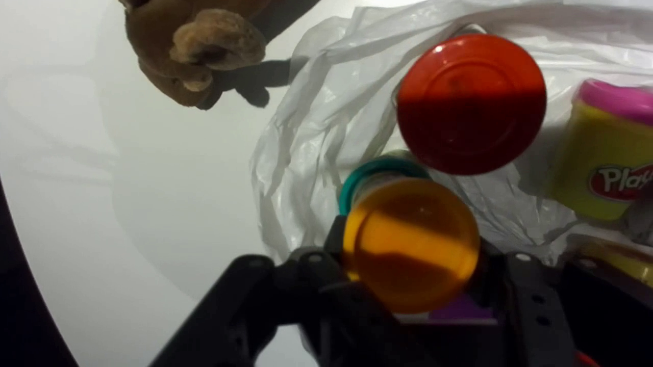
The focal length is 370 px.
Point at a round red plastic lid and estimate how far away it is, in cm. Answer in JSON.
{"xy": [472, 89], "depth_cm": 11.4}
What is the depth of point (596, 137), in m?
0.166
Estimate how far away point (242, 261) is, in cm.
11.8
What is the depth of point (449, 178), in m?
0.224
